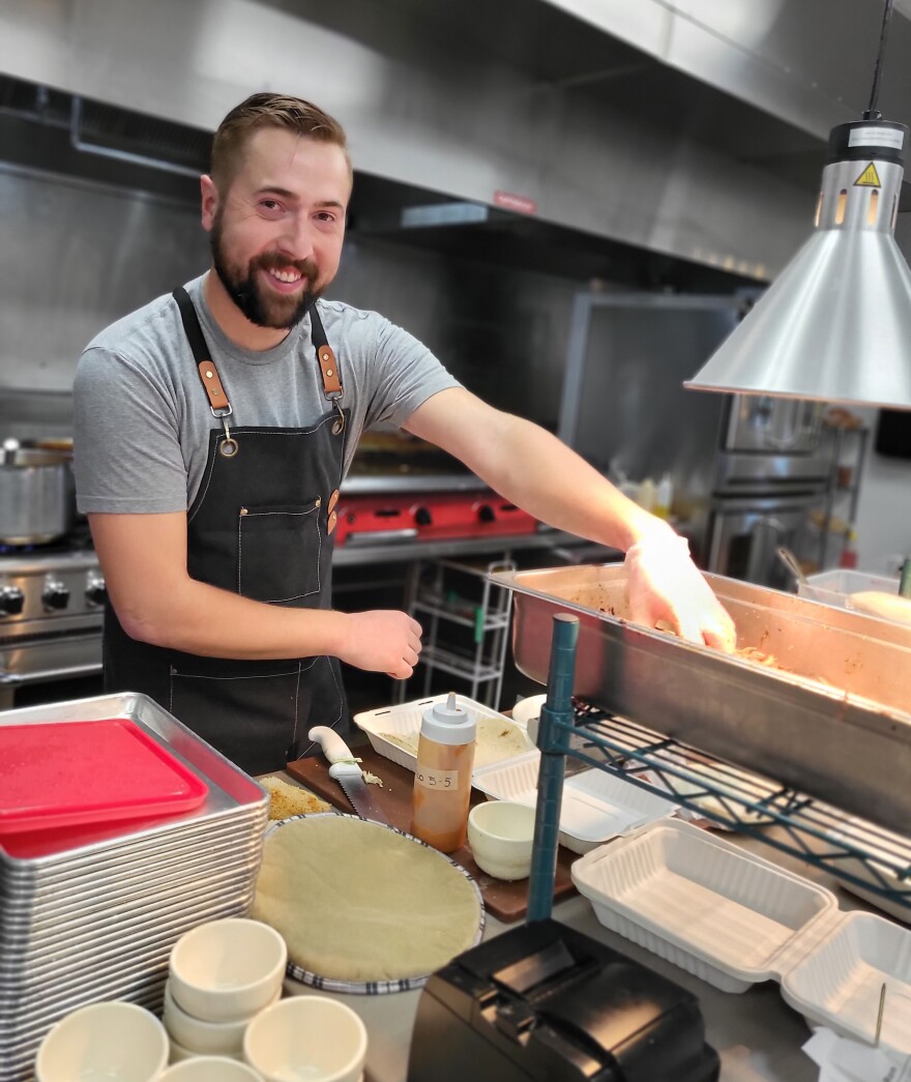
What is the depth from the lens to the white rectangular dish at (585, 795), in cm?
143.4
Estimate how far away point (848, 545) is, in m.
5.113
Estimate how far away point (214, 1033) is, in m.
0.824
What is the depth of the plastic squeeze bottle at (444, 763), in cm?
123.4
